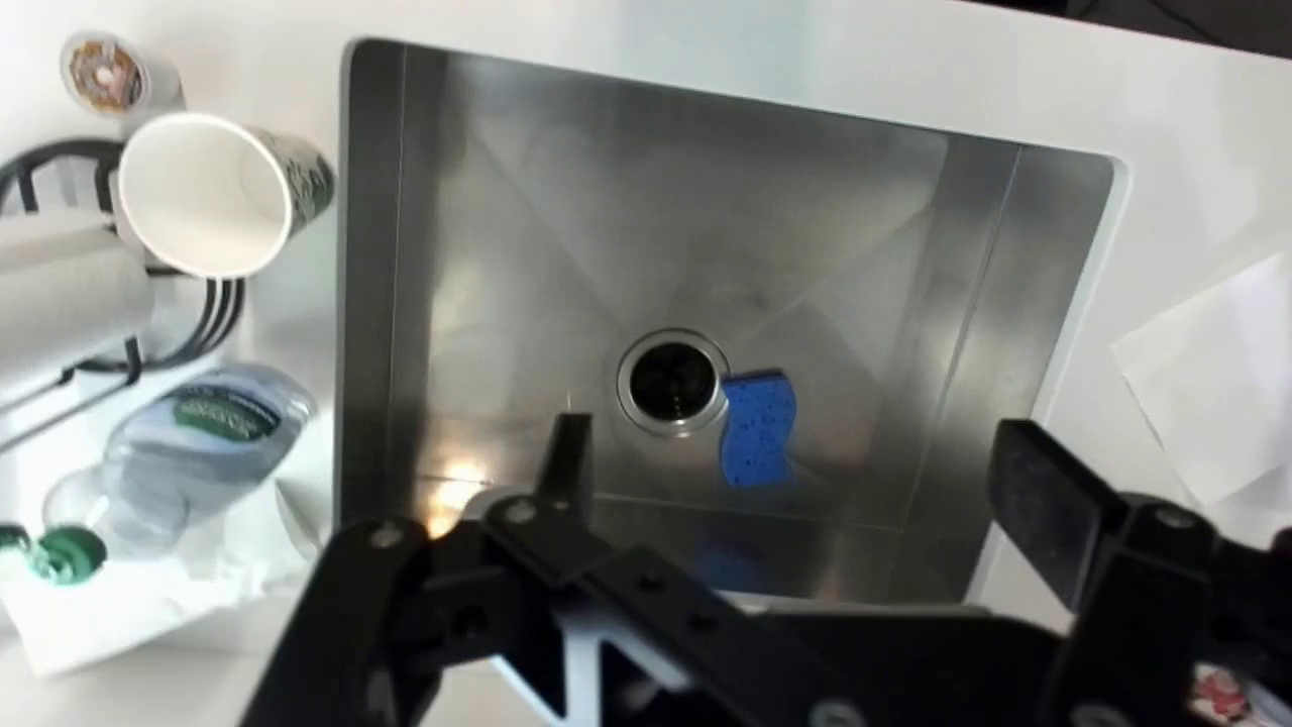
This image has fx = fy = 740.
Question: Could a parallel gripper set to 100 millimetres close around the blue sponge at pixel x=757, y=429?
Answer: Yes.

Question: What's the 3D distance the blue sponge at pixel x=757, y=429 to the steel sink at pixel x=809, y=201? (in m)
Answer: 0.232 metres.

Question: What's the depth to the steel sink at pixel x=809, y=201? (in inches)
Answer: 27.5 inches.

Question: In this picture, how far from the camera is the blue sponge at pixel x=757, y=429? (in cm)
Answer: 76.0 centimetres.

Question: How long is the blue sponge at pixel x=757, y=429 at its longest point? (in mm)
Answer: 122 millimetres.

